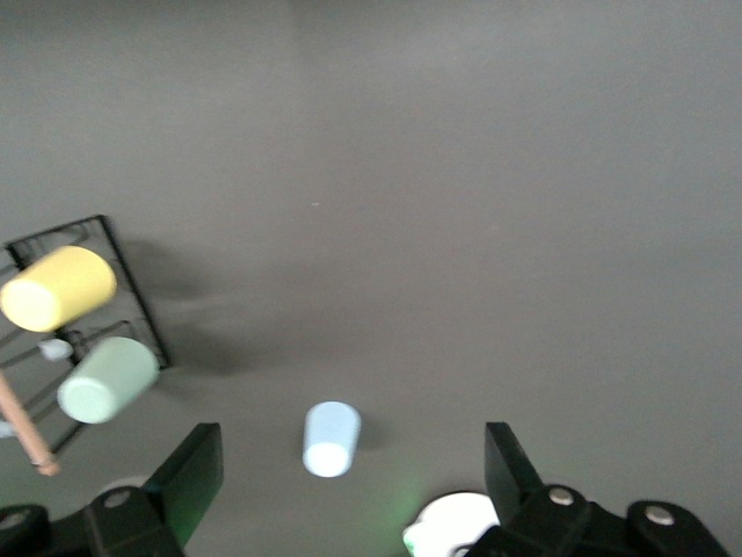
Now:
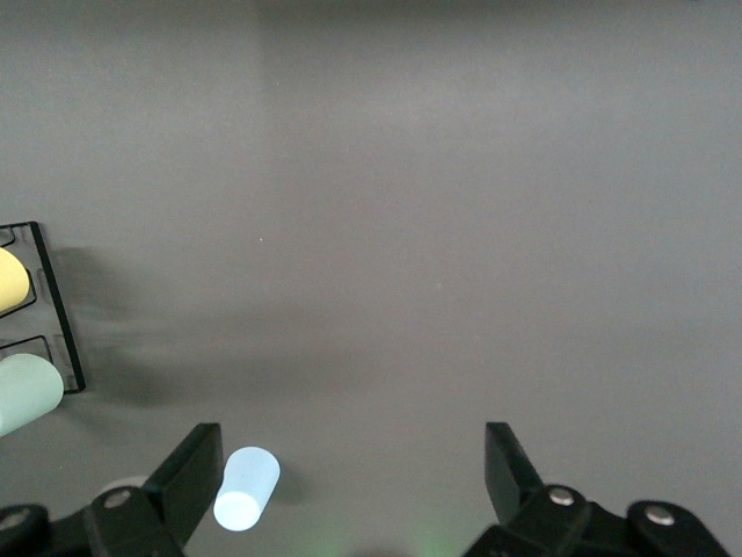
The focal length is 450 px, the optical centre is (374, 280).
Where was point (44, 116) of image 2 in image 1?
[93, 110]
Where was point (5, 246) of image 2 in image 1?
[80, 243]
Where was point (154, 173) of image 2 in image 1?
[204, 152]
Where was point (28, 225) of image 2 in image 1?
[96, 219]
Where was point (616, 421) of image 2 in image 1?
[684, 343]
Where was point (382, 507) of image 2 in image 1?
[456, 444]
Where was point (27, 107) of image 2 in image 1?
[75, 104]
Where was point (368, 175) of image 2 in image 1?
[414, 125]
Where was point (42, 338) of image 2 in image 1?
[125, 322]
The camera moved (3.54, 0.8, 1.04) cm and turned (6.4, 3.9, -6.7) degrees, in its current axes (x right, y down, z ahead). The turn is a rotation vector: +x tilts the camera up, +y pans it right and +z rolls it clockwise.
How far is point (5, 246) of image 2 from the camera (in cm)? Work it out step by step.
Same point in image 1: (80, 243)
Lens distortion: small
With the camera's turn undone = (80, 243) rotated by (-6.4, -3.9, 6.7) degrees = (40, 255)
Shift in x = 40 - 5 = 35 px
Pixels from centre = 40 - 374 = -334 px
Depth = (focal length * move right - pixels from centre * move ahead) / shift = (450 * 3.54 - (-334) * 1.04) / 35 = (1593 - (-347.36)) / 35 = 1940.36 / 35 = 55.4 cm
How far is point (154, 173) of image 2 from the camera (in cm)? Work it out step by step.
Same point in image 1: (204, 152)
Lens distortion: small
With the camera's turn undone = (204, 152) rotated by (-6.4, -3.9, 6.7) degrees = (187, 182)
Shift in x = 187 - 154 = 33 px
Pixels from centre = 187 - 374 = -187 px
Depth = (focal length * move right - pixels from centre * move ahead) / shift = (450 * 3.54 - (-187) * 1.04) / 33 = (1593 - (-194.48)) / 33 = 1787.48 / 33 = 54.2 cm
